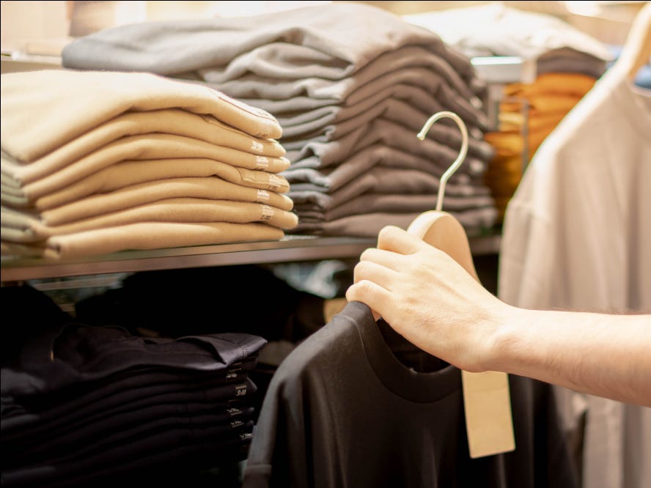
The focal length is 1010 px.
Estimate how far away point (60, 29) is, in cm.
133.2
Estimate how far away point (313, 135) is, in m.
1.270
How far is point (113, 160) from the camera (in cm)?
97.7
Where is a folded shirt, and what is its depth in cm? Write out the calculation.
Pixel: (159, 195)
Endpoints: (39, 212), (287, 198)
Span in pixels = √((287 − 39)² + (212 − 198)²) = 248 px
Physical span ≈ 25.0 cm
Depth = focal length × physical span / span in pixels = 1010 × 25.0 / 248 = 101.8 cm
